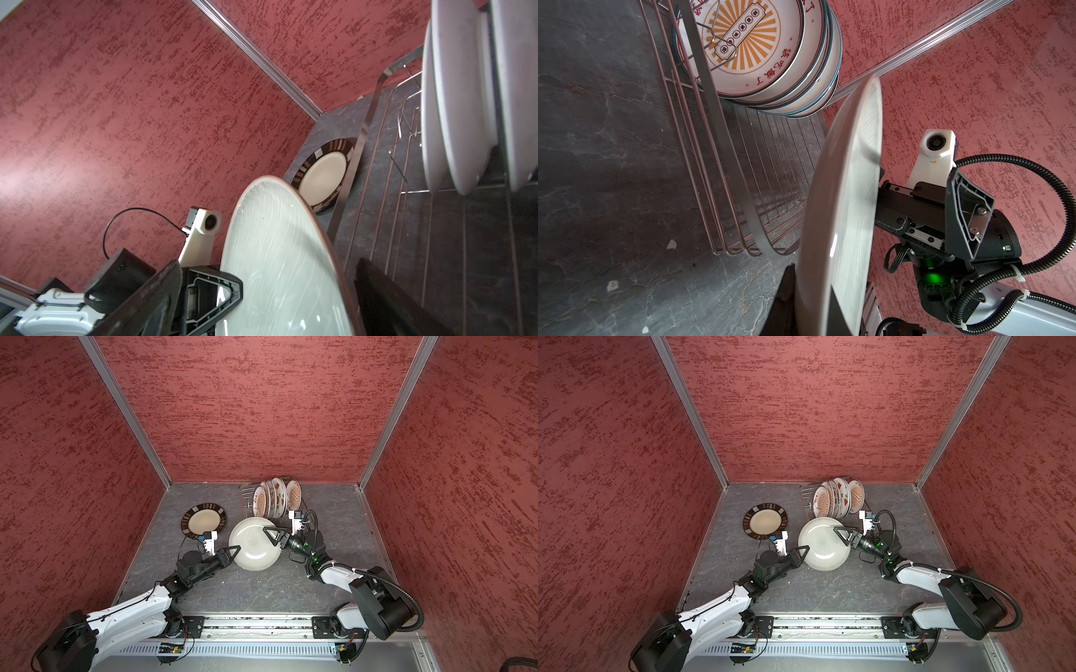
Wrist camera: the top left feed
> Estimate the distance between the fingertips and the dark-rimmed striped plate at <323, 171>. Roughly is fine. Reply in plain English.
Straight-line range from the fingertips to the dark-rimmed striped plate at <323, 171>: 43 cm.
